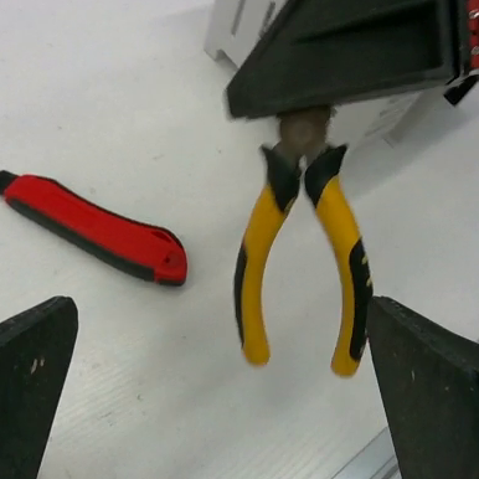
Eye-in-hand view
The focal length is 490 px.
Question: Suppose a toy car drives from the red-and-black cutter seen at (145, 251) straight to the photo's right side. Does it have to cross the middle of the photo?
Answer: yes

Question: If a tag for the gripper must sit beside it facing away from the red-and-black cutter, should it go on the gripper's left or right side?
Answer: right

